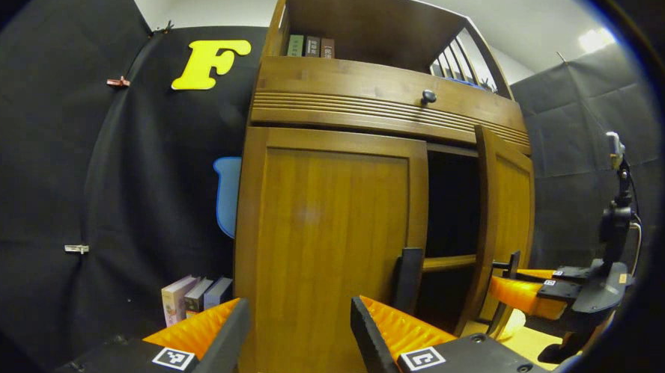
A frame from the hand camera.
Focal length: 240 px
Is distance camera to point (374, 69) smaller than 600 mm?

yes

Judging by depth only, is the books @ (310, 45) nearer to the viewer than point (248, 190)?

no

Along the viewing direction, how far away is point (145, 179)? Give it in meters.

Point (145, 179) lies at roughly 0.639 m from the camera.

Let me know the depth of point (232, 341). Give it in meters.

From the lens, point (232, 341) is about 0.095 m away.

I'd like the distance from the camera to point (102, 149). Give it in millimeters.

Point (102, 149) sits 568 mm from the camera.

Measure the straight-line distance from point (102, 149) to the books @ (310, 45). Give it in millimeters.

The direct distance between point (102, 149) and the books @ (310, 45) works out to 858 mm.

